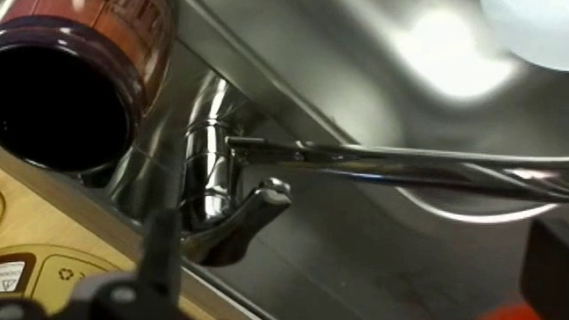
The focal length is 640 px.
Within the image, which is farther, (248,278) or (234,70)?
(248,278)

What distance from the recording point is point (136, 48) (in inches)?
12.76

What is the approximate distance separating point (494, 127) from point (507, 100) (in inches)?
1.00

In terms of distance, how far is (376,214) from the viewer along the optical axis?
53.7 cm

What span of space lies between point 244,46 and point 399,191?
18.1 centimetres

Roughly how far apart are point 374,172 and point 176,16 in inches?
6.14

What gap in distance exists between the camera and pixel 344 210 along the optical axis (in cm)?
53.5

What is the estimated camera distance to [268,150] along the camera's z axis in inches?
17.27

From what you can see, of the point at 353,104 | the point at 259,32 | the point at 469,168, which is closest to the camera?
the point at 469,168

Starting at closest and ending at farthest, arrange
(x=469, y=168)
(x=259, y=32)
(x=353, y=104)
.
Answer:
1. (x=469, y=168)
2. (x=259, y=32)
3. (x=353, y=104)

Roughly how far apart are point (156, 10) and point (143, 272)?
0.866ft

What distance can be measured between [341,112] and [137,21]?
0.231 metres

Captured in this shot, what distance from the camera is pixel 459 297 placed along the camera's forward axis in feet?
1.967

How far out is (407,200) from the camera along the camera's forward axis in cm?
52.7

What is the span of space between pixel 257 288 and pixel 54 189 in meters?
0.176

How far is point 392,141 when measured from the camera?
22.38 inches

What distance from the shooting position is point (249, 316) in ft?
1.676

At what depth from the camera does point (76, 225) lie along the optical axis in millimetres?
467

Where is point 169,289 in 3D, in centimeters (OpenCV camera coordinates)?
(-2.3, 2.6, 12.5)

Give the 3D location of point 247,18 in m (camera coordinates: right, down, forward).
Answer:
(-0.028, -0.104, 0.481)

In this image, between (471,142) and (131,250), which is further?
(471,142)

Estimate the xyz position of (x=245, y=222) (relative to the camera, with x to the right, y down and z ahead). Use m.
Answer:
(-0.021, 0.034, 0.345)
